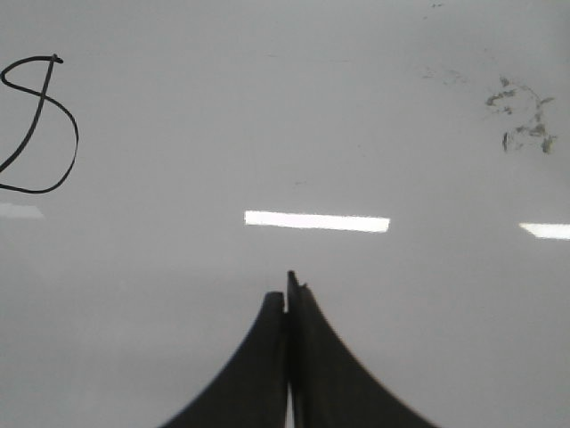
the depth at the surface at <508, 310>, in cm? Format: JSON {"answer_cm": 31.2}
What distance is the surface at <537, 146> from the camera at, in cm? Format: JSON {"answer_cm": 33.1}
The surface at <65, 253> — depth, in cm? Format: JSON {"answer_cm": 32.7}
